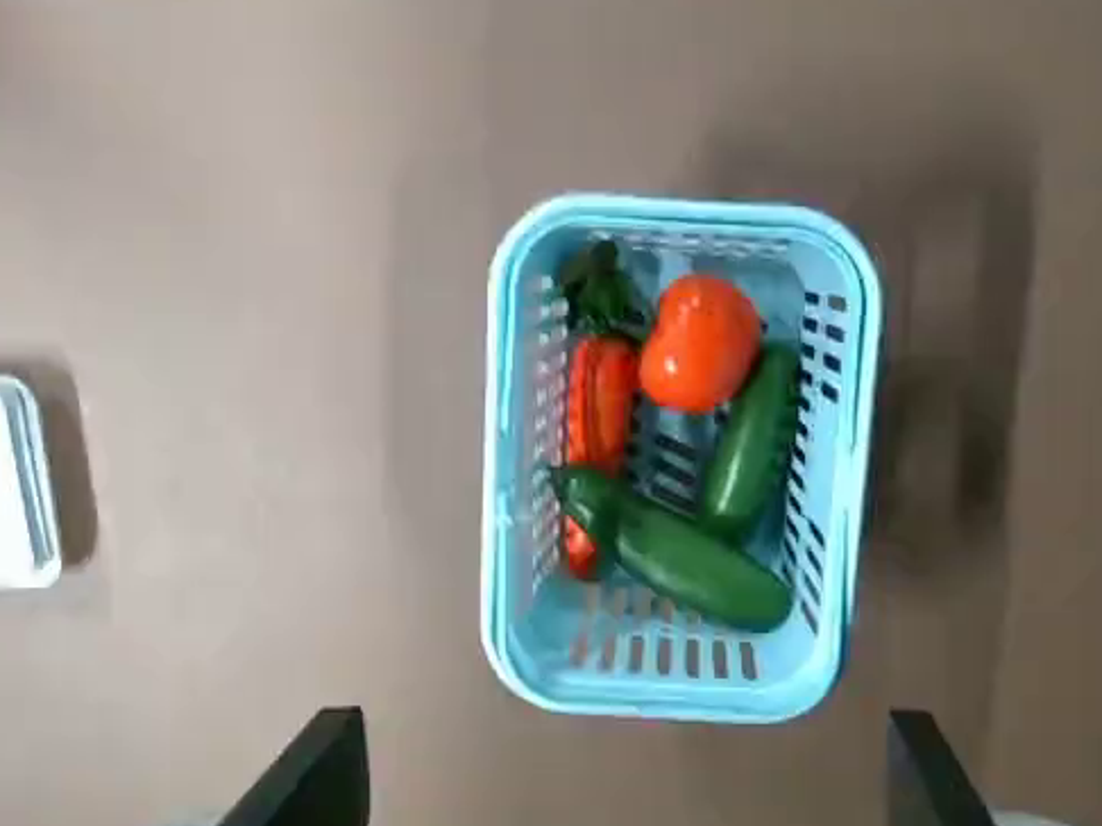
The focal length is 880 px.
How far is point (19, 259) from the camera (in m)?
0.592
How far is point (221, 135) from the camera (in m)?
0.578
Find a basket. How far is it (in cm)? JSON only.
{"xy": [674, 647], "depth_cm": 53.2}
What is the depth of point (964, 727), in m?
0.644
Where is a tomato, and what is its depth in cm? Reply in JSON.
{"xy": [699, 341], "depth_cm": 51.8}
